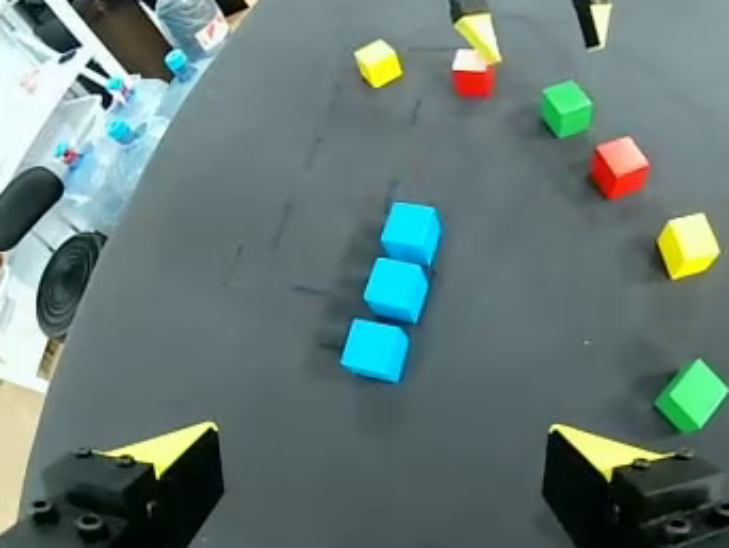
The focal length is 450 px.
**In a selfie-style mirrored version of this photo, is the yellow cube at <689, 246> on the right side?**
no

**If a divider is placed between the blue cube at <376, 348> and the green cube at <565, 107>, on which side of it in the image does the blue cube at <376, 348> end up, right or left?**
left

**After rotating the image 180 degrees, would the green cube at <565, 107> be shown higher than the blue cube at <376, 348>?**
no

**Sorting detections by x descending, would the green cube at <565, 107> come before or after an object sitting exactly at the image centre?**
before

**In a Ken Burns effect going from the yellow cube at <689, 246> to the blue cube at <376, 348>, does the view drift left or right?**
left

